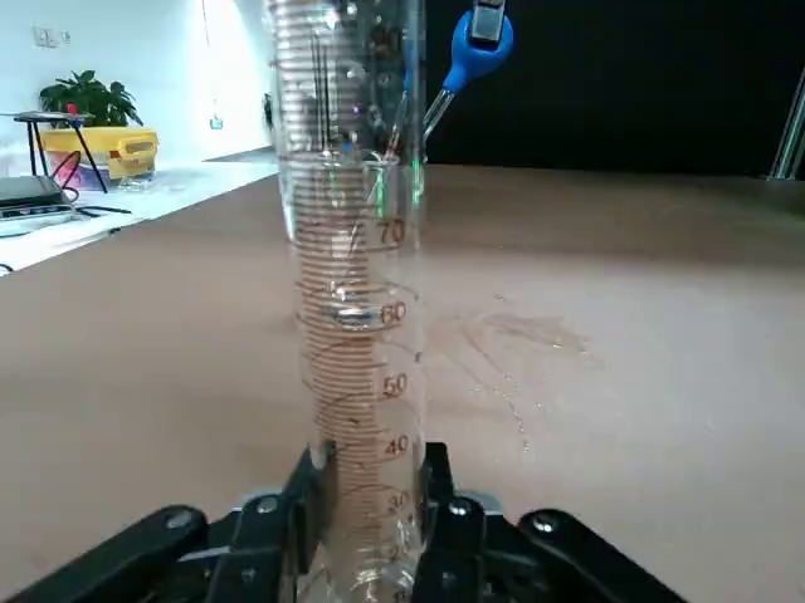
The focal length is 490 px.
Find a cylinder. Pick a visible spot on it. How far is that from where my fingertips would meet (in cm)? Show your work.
Where the fingertips would meet: at (378, 466), depth ~ 15.6 cm
Cylinder: at (347, 82), depth ~ 8.6 cm
Ahead = object depth - fingertip depth = 8.6 - 15.6 = -7.0 cm
Right of the fingertips ~ -0.2 cm
Down from the fingertips ~ -9.1 cm
Total distance = sqrt(ahead**2 + right**2 + down**2) = sqrt((-7.0)**2 + (-0.2)**2 + (-9.1)**2) = 11.5 cm
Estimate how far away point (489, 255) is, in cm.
53.5
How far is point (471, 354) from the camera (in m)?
0.33
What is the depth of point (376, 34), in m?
0.08
